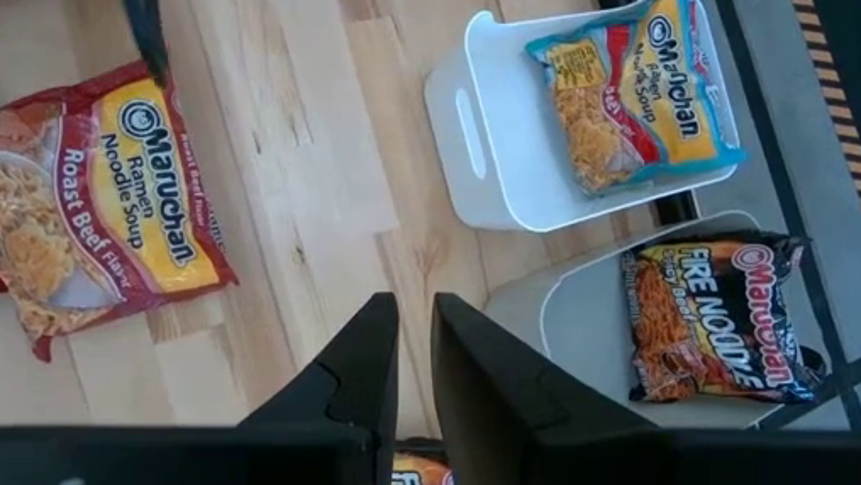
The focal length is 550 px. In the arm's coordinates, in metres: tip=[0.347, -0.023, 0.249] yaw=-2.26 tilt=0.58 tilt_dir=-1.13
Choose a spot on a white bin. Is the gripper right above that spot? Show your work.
White bin: pixel (468, 104)
Spot straight below the gripper: (273, 313)
Offset right in the picture ≈ 0.107 m
Offset up in the picture ≈ 0.127 m
Picture right, in the arm's axes = (cos(yaw), sin(yaw)) = (cos(-2.26), sin(-2.26)) = (-0.636, -0.772)
Picture up, in the arm's axes = (-sin(yaw), cos(yaw)) = (0.772, -0.636)
Move = offset right * picture right + offset up * picture up = 0.107 * (-0.636, -0.772) + 0.127 * (0.772, -0.636) = (0.030, -0.163) m
Goal = tip + move = (0.347, -0.023) + (0.030, -0.163) = (0.377, -0.186) m
Distance to move = sqrt(0.030^2 + (-0.163)^2) = 0.166 m
Lined up (within 0.02 m)? 0.166 >= 0.02, so no
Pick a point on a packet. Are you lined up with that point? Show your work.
Packet: pixel (634, 92)
Spot straight below the gripper: (273, 313)
Offset right in the picture ≈ 0.242 m
Offset up in the picture ≈ 0.156 m
Picture right, in the arm's axes = (cos(yaw), sin(yaw)) = (cos(-2.26), sin(-2.26)) = (-0.636, -0.772)
Picture up, in the arm's axes = (-sin(yaw), cos(yaw)) = (0.772, -0.636)
Move = offset right * picture right + offset up * picture up = 0.242 * (-0.636, -0.772) + 0.156 * (0.772, -0.636) = (-0.033, -0.286) m
Goal = tip + move = (0.347, -0.023) + (-0.033, -0.286) = (0.314, -0.309) m
Distance to move = sqrt((-0.033)^2 + (-0.286)^2) = 0.288 m
Lined up (within 0.02 m)? 0.288 >= 0.02, so no
